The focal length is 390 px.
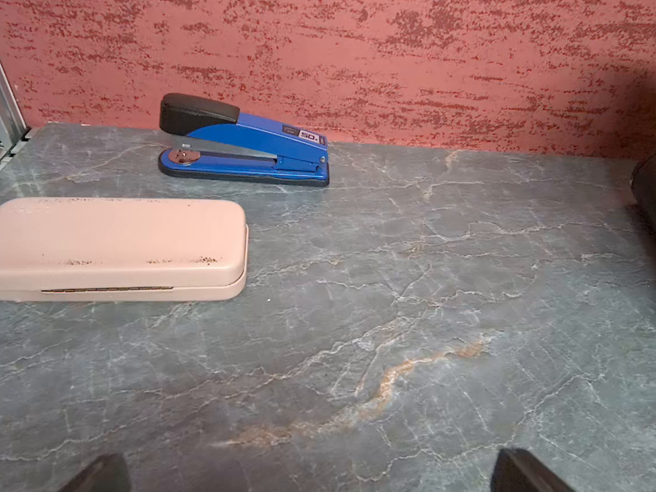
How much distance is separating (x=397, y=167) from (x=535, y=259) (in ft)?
0.501

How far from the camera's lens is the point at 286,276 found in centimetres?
27.6

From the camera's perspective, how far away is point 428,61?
0.412 m

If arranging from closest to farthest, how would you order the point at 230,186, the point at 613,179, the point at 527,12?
1. the point at 230,186
2. the point at 527,12
3. the point at 613,179

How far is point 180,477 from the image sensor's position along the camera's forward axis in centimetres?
17.7

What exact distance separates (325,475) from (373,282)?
128mm

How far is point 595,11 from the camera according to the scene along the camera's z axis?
39.6 centimetres

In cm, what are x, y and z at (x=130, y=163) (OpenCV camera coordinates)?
(-18.5, -7.2, 35.3)

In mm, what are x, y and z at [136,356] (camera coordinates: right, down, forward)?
(-111, 60, 218)

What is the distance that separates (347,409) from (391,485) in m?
0.041

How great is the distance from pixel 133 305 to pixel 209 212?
7.6cm

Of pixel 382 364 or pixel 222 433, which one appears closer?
pixel 222 433

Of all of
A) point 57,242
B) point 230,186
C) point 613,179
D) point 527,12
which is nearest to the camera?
point 57,242

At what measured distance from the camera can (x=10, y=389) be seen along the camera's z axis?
0.195 m

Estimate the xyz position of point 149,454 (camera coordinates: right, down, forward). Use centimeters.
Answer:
(-8.7, 9.5, 18.3)

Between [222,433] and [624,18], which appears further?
[624,18]

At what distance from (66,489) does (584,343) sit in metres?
0.295

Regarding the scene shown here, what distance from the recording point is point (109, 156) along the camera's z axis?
0.355 metres

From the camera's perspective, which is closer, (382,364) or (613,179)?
(382,364)

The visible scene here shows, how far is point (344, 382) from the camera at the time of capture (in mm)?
223

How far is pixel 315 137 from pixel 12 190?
0.255m

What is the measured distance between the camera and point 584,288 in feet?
1.001

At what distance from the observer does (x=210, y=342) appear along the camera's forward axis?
23.1 centimetres
